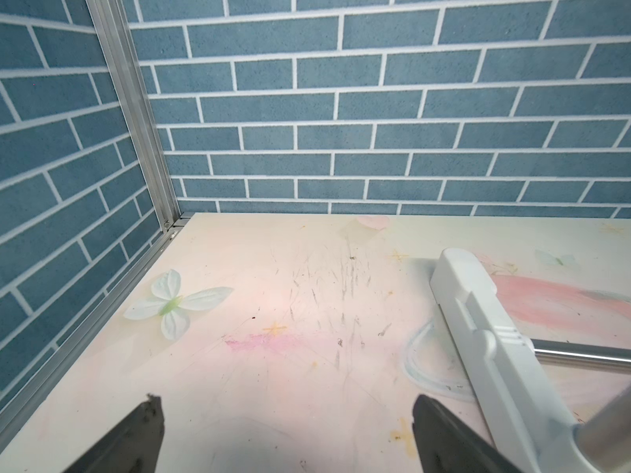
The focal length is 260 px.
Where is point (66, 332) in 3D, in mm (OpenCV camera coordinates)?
(-309, 111, 291)

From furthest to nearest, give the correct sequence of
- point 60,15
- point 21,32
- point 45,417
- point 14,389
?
point 60,15 > point 21,32 > point 14,389 > point 45,417

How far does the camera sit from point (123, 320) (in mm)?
254

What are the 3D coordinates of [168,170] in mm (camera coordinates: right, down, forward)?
(-244, -101, 420)

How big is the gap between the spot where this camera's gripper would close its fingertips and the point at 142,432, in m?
0.05

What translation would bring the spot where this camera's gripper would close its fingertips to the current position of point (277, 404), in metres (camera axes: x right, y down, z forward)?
(-0.020, 0.066, 0.105)

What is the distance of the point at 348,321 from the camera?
26.5 centimetres

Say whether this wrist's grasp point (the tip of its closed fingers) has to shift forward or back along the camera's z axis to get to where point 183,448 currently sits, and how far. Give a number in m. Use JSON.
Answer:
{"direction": "forward", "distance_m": 0.077}

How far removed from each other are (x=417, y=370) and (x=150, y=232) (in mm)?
451

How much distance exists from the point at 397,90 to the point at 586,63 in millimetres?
228

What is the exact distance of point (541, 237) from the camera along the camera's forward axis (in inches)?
16.02

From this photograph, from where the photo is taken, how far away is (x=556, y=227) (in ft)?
1.42

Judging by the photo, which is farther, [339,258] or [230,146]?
[230,146]

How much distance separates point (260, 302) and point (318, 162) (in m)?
0.24

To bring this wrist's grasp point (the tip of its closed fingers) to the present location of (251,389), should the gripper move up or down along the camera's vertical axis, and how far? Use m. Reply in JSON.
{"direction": "down", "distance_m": 0.060}

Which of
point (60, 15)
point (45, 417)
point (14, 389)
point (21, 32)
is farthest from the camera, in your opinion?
point (60, 15)

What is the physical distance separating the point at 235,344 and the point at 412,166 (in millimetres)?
359

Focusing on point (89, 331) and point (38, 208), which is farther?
point (38, 208)

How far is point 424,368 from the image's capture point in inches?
8.91

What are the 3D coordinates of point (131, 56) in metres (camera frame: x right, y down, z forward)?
(-0.243, -0.222, 0.337)

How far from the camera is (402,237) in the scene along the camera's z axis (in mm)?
396

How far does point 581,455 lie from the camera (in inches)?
5.34

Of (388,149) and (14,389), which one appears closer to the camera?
(14,389)

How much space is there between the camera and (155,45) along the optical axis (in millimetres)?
338

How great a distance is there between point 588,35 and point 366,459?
0.50 m

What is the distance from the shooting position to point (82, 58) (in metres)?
0.33

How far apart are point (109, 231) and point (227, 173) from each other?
19.8 centimetres
